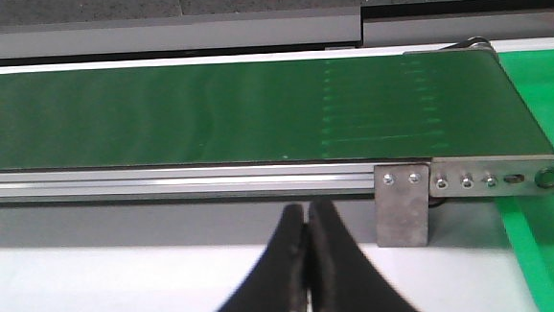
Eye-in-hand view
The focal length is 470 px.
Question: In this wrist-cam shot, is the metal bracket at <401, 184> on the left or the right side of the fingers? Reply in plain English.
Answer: It's right for the metal bracket at <401, 184>.

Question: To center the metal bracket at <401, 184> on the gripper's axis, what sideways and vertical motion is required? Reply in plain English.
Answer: Move the gripper 5.7 centimeters right and 7.3 centimeters down.

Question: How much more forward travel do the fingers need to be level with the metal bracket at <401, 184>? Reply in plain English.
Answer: Estimated 15.5 centimeters.

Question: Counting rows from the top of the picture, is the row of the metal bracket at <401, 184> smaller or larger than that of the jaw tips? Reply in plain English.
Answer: The row number is smaller for the metal bracket at <401, 184>.

